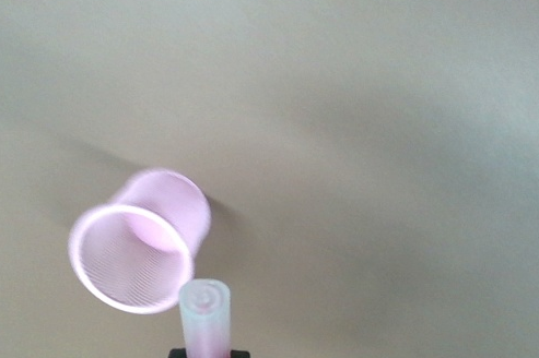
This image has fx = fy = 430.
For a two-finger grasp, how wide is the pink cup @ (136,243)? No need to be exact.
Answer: ~8 centimetres
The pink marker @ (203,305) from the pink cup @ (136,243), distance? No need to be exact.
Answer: ~28 centimetres
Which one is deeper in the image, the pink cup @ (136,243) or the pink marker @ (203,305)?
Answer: the pink cup
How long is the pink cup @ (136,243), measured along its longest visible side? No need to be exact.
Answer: ~13 centimetres
